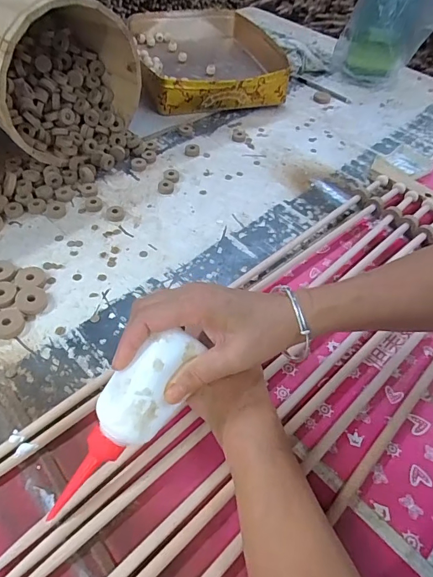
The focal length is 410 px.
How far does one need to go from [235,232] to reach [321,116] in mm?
388

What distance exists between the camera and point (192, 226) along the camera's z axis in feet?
1.93

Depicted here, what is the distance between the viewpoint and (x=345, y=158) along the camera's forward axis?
736 mm

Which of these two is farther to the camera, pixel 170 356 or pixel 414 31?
pixel 414 31

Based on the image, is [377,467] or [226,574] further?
[377,467]

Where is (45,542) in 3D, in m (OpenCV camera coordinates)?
(-0.136, 0.201, 0.316)

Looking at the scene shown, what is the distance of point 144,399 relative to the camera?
309 millimetres

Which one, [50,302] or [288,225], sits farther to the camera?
[288,225]

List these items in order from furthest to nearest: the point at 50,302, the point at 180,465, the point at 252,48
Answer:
the point at 252,48 > the point at 50,302 > the point at 180,465

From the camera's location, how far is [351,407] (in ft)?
1.42

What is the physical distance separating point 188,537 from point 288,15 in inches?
64.72

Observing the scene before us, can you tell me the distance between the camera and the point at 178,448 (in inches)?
14.83

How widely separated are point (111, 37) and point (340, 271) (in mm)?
488

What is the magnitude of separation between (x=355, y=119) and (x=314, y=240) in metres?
0.37

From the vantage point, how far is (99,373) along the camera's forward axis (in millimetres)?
423

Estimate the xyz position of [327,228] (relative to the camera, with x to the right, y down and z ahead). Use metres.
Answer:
(0.158, -0.087, 0.605)

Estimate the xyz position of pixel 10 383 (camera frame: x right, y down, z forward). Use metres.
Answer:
(-0.212, 0.098, 0.404)

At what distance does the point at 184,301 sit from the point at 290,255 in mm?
288

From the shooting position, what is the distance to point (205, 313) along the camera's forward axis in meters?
0.31

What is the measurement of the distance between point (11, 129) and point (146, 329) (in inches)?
16.80

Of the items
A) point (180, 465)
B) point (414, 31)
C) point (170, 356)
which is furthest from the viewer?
point (414, 31)

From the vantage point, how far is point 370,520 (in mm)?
364

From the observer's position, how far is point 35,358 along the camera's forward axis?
427mm
